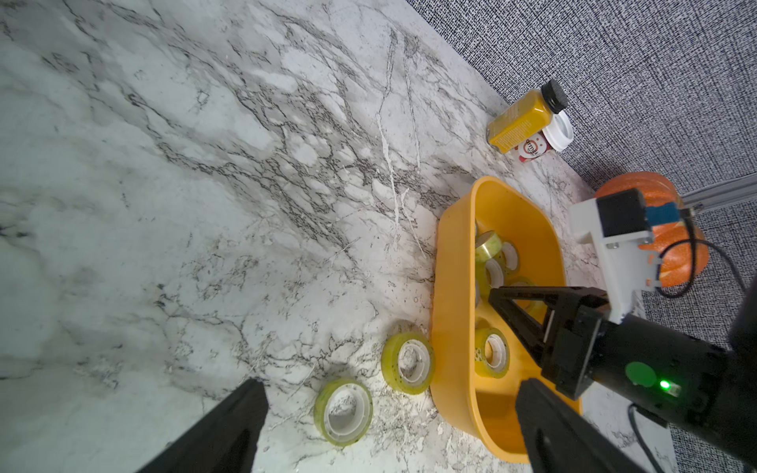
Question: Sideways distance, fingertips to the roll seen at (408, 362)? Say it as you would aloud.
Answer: right: two centimetres

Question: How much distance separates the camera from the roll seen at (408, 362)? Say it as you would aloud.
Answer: twenty-four centimetres

